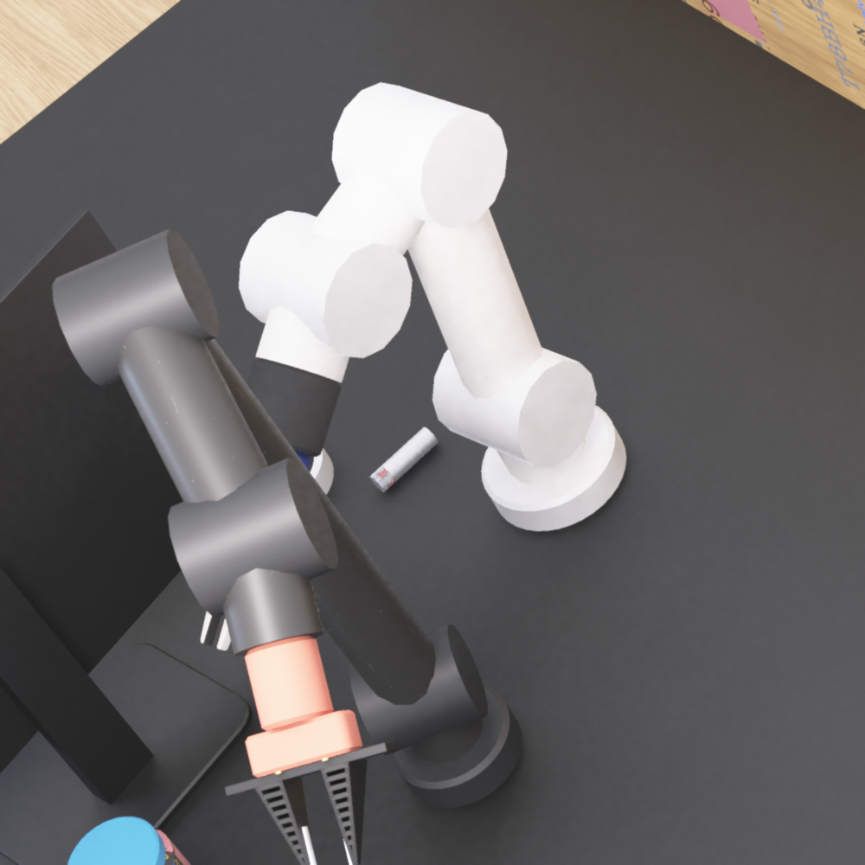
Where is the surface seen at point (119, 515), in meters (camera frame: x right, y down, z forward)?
(-0.253, 0.067, 2.428)

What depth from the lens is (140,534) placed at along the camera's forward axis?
245.0cm

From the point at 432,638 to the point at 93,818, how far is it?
1.231 ft

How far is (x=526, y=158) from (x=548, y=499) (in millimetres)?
464

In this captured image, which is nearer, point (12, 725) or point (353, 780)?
point (353, 780)

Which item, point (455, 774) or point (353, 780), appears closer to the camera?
point (353, 780)

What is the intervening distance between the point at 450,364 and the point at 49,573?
36.6 cm

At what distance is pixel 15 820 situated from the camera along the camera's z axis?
251.8cm

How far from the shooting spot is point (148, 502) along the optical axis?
2445 millimetres

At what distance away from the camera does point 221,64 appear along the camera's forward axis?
310.7 centimetres

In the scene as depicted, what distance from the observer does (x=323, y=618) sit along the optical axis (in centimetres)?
219.9

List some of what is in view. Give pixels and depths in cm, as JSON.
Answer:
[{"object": "battery", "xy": [404, 459], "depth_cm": 260.2}]

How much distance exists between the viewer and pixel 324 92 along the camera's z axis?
3007 mm

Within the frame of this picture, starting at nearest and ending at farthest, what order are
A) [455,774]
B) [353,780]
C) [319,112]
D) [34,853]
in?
1. [353,780]
2. [455,774]
3. [34,853]
4. [319,112]

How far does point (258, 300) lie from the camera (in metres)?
2.314

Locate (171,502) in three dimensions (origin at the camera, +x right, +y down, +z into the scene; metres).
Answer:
(-0.214, 0.057, 2.463)

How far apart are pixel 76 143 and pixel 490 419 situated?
2.830 feet

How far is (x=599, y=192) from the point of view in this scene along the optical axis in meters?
2.747
